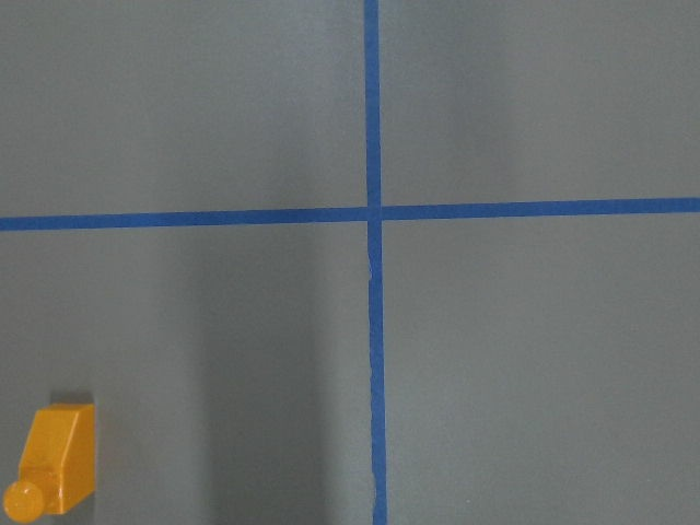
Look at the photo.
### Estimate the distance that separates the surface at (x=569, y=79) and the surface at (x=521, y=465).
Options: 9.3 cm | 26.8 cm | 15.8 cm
26.8 cm

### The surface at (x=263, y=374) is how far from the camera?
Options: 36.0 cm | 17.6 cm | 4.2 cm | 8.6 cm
36.0 cm

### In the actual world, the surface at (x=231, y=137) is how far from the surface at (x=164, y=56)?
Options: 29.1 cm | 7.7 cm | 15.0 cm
7.7 cm

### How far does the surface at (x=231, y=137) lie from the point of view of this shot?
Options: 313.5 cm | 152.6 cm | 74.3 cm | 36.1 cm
36.1 cm

